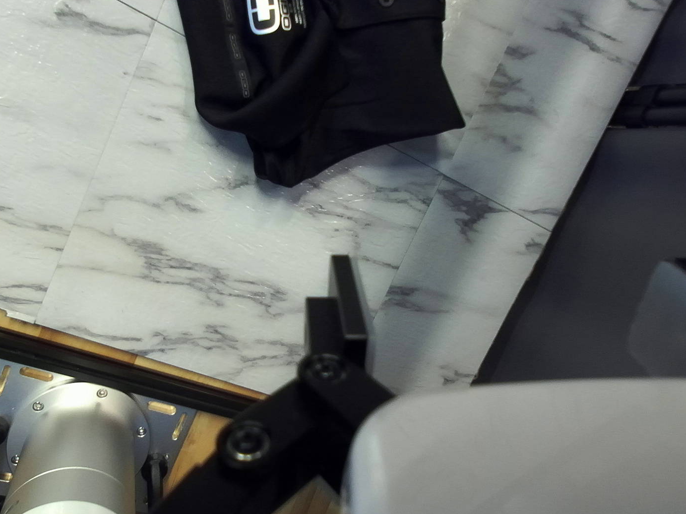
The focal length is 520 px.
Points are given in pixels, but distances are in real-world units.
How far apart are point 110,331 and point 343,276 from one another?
0.390 meters

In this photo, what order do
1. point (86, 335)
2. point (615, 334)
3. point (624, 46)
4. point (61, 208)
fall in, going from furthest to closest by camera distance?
point (624, 46), point (615, 334), point (86, 335), point (61, 208)

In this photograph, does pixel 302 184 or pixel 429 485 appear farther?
pixel 302 184

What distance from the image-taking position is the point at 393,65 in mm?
438

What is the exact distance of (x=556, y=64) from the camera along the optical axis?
1.852 ft

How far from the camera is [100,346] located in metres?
0.457

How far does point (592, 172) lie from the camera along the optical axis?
61.6cm

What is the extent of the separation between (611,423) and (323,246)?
0.442 m

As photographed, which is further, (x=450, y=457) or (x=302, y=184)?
(x=302, y=184)

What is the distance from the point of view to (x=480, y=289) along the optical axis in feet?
1.961

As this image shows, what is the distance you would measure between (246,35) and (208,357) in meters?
0.293

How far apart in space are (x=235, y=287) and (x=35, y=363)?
0.187 metres

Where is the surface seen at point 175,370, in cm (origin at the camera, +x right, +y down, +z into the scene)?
(-16.2, 11.0, 48.9)

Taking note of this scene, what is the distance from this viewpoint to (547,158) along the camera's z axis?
0.588m

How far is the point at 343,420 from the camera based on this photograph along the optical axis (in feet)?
0.311

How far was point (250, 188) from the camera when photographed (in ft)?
1.555

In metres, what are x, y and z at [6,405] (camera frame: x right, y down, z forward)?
(-0.300, 0.133, 0.434)

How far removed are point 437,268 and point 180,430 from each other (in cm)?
31.3

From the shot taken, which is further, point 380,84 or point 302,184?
point 302,184

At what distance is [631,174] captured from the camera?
0.580 metres

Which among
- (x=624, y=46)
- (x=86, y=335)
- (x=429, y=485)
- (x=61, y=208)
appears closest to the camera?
(x=429, y=485)

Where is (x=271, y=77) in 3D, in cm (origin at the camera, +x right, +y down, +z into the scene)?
(-6.0, -14.9, 43.0)

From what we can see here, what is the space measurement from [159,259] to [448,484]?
0.428 m
